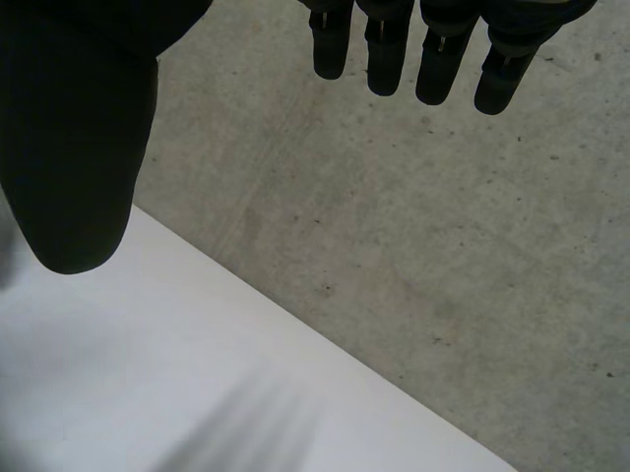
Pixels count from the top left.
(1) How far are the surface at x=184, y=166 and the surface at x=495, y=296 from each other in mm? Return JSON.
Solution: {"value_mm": 595}
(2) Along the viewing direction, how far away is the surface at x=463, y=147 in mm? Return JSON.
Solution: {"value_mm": 613}
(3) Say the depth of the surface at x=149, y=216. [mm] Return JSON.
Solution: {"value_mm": 760}
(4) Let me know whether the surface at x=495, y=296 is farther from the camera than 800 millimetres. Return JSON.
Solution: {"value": false}
